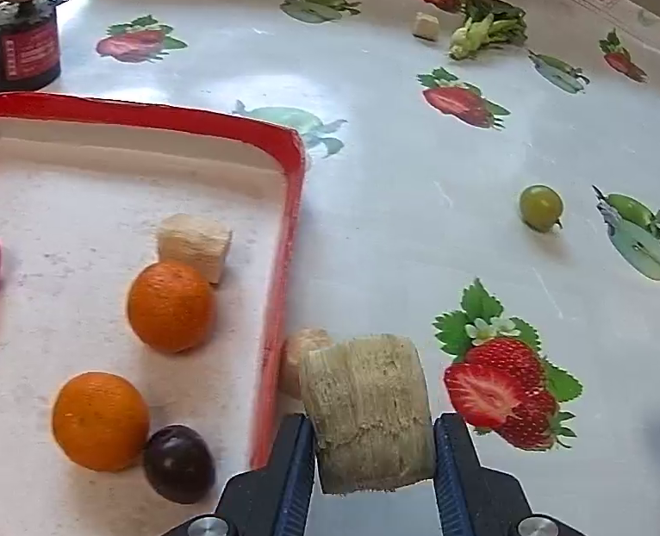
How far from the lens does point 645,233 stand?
0.345m

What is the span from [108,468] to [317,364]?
0.097 metres

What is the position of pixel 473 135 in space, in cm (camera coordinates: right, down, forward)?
(10.5, -9.9, 37.5)

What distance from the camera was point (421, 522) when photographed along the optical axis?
0.184 m

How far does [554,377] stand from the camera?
0.241 m

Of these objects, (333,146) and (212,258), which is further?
(333,146)

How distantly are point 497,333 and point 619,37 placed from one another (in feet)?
1.950

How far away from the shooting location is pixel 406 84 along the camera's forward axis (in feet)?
1.336

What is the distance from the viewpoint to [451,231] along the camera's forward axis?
298 millimetres

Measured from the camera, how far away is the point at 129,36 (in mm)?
392

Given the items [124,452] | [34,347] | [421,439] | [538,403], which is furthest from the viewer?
[538,403]

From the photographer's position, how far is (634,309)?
0.941 ft

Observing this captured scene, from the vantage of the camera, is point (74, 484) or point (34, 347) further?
point (34, 347)

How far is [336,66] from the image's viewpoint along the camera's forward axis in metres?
0.407

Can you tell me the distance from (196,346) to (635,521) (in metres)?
0.213

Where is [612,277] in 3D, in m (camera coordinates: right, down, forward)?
(0.178, 0.004, 0.302)

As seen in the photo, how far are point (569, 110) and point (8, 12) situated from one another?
48.3 cm

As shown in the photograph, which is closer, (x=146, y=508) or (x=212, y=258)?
(x=146, y=508)

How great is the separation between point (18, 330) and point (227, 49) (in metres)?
0.284

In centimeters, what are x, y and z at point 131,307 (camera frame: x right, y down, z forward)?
(-7.7, 1.5, 19.6)

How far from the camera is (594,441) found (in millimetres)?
220

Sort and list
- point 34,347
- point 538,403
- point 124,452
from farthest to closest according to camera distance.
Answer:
point 538,403 > point 34,347 > point 124,452

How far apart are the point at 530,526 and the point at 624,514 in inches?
6.94
